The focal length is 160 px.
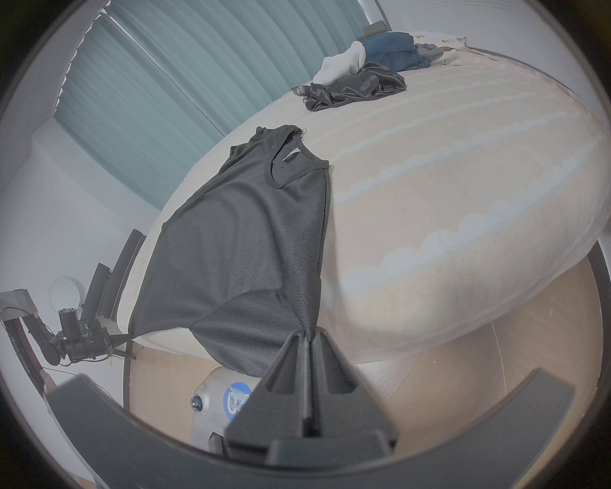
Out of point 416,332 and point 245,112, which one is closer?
point 416,332

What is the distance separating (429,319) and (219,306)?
18.4cm

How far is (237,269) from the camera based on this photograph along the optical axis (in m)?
0.167

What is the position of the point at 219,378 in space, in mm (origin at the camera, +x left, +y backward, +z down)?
(203, -297, 318)

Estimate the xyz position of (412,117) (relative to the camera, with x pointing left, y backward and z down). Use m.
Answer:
(-0.140, -0.157, -0.164)

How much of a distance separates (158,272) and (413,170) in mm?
489

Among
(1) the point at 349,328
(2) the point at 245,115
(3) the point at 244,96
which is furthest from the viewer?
(2) the point at 245,115

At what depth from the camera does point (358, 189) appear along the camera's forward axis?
14.1 cm

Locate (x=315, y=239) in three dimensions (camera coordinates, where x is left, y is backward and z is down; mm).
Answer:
(-8, -126, -3)

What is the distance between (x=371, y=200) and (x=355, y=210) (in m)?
0.016

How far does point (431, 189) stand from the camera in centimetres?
10.4

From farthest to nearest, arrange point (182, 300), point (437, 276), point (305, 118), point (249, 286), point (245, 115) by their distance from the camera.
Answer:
point (245, 115) → point (305, 118) → point (182, 300) → point (249, 286) → point (437, 276)

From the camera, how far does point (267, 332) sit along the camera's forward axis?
105 millimetres

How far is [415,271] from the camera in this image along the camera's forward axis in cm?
9.0

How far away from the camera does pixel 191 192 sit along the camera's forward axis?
553mm

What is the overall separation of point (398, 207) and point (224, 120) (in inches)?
72.38

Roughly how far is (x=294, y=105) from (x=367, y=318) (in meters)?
0.671

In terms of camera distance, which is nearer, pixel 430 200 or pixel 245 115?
pixel 430 200

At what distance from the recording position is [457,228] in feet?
0.274

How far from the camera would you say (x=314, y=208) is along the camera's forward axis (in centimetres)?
14.4

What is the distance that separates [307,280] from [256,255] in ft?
0.234

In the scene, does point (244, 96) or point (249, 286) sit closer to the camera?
point (249, 286)

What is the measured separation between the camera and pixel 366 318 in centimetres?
9.9
